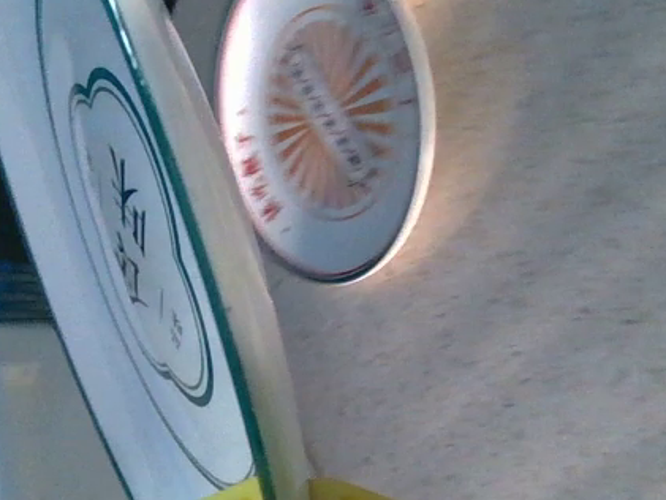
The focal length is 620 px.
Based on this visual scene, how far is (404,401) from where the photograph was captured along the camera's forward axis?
31.2 cm

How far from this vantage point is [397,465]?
314mm

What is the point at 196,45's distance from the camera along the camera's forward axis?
0.496 m

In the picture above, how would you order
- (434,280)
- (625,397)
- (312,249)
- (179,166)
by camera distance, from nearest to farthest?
(179,166)
(625,397)
(434,280)
(312,249)

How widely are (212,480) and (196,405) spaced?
0.063ft

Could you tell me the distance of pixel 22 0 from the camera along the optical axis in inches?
5.31

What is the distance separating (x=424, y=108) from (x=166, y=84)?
0.219m

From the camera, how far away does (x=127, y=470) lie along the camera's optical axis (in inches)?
7.37

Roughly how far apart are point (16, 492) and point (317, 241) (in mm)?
200

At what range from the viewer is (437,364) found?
11.67 inches

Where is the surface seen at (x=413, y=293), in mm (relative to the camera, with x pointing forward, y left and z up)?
(310, -40, -22)

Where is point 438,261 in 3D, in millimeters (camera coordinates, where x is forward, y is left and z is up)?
(298, -50, -6)

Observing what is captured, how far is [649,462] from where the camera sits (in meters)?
0.221

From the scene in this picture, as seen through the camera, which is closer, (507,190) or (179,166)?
(179,166)

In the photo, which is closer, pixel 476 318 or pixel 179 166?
pixel 179 166

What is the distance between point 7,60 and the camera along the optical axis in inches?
6.15

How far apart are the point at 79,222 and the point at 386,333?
196mm

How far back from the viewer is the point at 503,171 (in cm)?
27.3

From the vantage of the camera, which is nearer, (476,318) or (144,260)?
(144,260)

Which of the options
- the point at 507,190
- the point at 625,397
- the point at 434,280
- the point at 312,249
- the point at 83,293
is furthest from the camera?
the point at 312,249

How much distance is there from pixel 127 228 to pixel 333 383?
0.771 feet

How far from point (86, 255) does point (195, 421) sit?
0.057m

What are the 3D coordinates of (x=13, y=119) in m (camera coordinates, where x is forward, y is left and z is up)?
(0.168, 0.089, 0.037)
